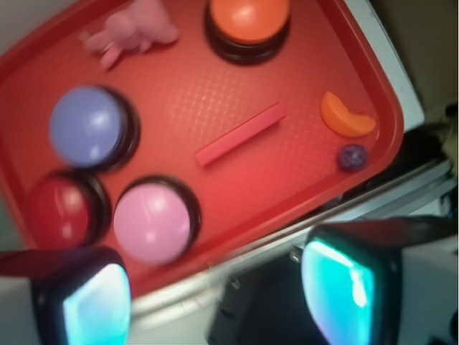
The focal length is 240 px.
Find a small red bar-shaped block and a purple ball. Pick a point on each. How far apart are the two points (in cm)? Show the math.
Small red bar-shaped block: pixel (276, 113), depth ~ 21.0 cm
Purple ball: pixel (353, 157), depth ~ 22.0 cm
Offset in the image plane ~ 8.5 cm
Depth offset = 22.0 - 21.0 = 1.0 cm
Total distance = sqrt(offset in the image plane**2 + depth offset**2) = sqrt(8.5**2 + 1.0**2) = 8.6 cm
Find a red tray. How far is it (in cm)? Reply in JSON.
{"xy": [190, 96], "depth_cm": 24.1}
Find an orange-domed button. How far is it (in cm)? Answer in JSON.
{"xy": [249, 21], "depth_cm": 20.3}
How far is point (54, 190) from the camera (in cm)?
21.5
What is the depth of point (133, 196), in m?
0.213
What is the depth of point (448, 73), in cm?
20.7
